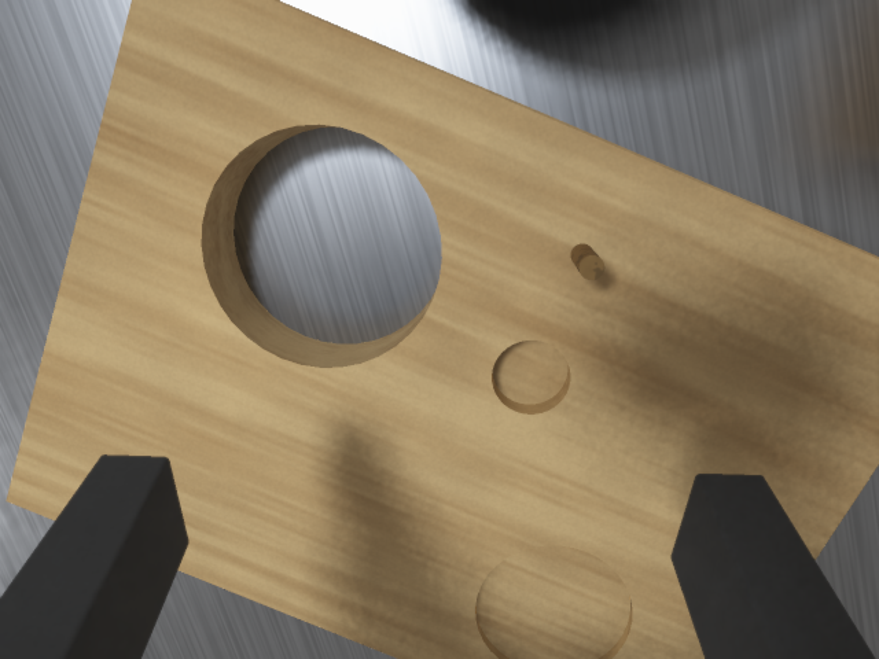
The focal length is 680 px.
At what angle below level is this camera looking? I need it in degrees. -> 74
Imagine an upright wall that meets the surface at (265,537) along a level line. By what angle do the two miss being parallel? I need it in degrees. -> 90
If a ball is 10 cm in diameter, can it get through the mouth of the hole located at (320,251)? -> No
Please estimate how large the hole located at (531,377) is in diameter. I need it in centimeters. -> 2
